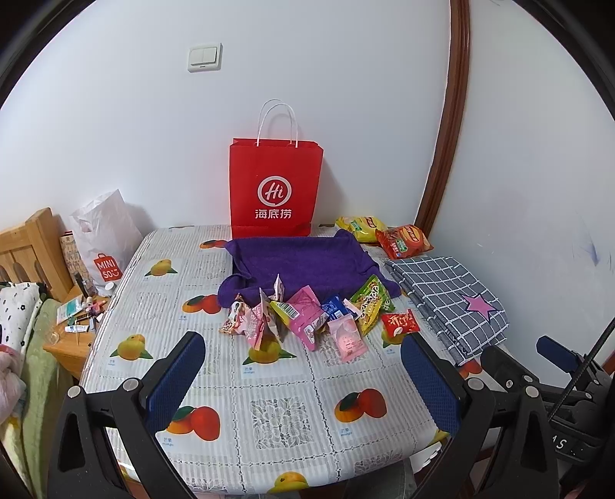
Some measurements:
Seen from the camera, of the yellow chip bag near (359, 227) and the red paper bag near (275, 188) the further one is the yellow chip bag.
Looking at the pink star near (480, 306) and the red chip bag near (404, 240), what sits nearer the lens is the pink star.
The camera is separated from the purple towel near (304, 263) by 585 mm.
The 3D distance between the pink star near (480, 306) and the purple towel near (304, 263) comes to 472 mm.
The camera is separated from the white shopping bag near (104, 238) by 479 mm.
